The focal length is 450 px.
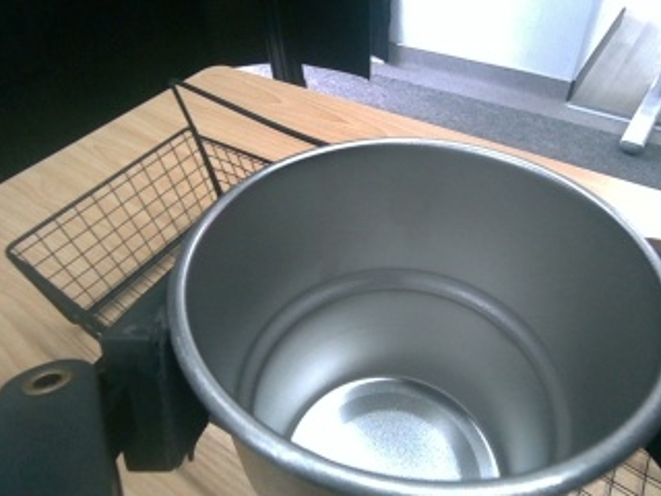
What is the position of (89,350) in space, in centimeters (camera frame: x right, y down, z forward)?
(-16.1, 6.9, 31.2)

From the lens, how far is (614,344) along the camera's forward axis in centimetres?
7.9

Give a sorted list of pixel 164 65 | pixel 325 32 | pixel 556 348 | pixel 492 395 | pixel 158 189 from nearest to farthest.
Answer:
pixel 556 348 < pixel 492 395 < pixel 158 189 < pixel 164 65 < pixel 325 32

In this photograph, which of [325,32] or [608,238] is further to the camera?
[325,32]

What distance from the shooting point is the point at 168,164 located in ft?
1.489

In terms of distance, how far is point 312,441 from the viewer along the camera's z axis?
0.390ft

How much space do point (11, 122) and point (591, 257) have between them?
128.5cm

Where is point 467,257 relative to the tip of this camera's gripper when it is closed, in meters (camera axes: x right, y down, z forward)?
(0.019, -0.006, 0.004)

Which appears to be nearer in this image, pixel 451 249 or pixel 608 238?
pixel 608 238

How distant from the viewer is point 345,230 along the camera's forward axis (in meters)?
0.114

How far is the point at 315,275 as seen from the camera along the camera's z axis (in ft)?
0.378

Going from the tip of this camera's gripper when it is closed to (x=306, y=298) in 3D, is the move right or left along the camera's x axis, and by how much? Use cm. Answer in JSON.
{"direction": "left", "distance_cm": 2.3}

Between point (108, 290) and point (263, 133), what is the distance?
0.749 ft

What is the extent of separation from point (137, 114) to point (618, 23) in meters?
2.416

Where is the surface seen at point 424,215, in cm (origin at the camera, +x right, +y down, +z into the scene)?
(2.4, -0.8, 11.4)

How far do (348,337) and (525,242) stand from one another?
5.6cm

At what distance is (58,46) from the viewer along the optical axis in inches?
42.63

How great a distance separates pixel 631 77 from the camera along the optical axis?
5.693 ft

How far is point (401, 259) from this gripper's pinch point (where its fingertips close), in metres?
0.013

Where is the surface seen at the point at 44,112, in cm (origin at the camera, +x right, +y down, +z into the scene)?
(-68.1, -32.3, 111.3)

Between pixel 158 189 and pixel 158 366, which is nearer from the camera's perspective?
pixel 158 366

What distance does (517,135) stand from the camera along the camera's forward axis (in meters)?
1.613

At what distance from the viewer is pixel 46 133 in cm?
113.3

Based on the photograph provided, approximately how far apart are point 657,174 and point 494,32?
0.786m

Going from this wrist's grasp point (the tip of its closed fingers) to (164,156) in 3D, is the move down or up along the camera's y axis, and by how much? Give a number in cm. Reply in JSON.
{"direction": "up", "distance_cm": 10.2}

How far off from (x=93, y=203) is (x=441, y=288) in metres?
0.391

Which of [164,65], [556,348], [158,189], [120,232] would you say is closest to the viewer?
[556,348]
